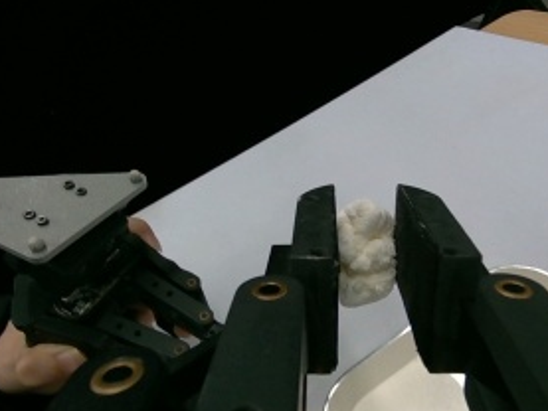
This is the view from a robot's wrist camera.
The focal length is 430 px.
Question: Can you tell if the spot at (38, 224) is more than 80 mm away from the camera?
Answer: Yes

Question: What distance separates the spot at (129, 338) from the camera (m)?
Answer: Approx. 0.206 m

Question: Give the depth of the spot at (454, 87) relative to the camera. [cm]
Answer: Approx. 43.5 cm

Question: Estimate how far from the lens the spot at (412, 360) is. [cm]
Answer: Approx. 23.8 cm

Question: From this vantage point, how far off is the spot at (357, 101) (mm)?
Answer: Approx. 502 mm

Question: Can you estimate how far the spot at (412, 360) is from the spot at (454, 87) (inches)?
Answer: Approx. 12.3 in

